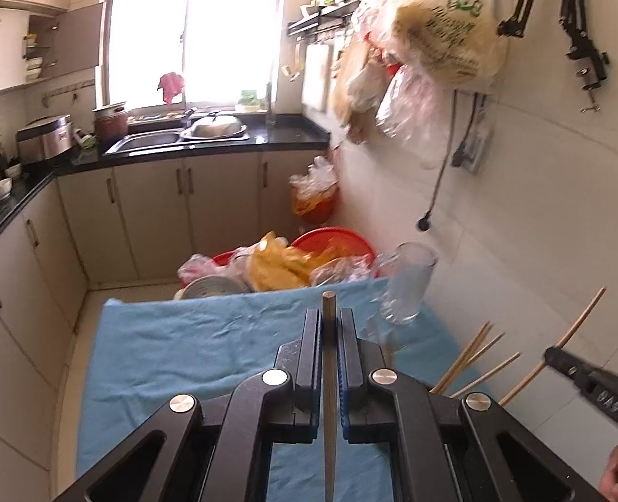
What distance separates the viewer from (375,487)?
31.4cm

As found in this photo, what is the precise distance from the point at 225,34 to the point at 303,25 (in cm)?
58.6

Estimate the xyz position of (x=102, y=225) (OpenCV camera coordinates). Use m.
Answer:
(-1.092, -0.120, 1.311)

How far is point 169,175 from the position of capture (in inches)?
51.01

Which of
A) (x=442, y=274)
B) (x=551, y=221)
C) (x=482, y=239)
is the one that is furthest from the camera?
(x=442, y=274)

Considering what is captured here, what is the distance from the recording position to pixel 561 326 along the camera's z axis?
0.391 m

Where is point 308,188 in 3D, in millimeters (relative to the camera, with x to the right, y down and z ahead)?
(-3, -271, 1290)

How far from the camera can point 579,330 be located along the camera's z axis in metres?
0.351

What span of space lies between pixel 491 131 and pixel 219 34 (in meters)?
1.724

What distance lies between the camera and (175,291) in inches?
62.12

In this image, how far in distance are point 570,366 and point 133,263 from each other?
1.784 meters

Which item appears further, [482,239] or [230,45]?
[230,45]

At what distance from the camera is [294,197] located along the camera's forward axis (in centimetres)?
133.6

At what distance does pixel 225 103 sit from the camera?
5.621 feet

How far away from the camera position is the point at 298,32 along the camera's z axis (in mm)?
1339

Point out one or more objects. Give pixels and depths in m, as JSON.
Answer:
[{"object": "blue cloth-covered table", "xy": [175, 354], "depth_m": 0.478}, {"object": "wooden chopstick", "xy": [329, 427], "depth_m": 0.111}]

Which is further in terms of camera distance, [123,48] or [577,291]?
[123,48]

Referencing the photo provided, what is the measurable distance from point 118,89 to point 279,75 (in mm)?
1073
